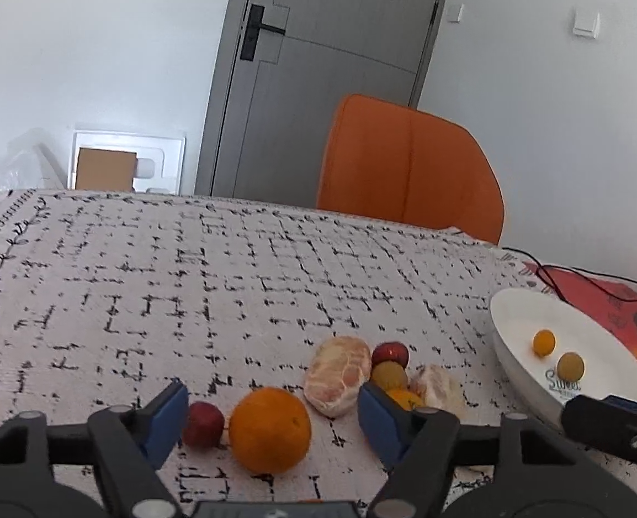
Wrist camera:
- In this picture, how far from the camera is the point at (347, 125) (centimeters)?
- 71.7 centimeters
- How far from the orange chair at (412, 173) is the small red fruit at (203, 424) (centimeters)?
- 76.8 centimeters
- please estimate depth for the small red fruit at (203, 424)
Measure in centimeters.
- 17.6 centimeters
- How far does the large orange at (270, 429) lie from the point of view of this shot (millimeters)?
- 170 millimeters
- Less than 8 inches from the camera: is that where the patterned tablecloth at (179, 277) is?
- No
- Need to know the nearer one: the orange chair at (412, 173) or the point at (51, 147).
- The orange chair at (412, 173)
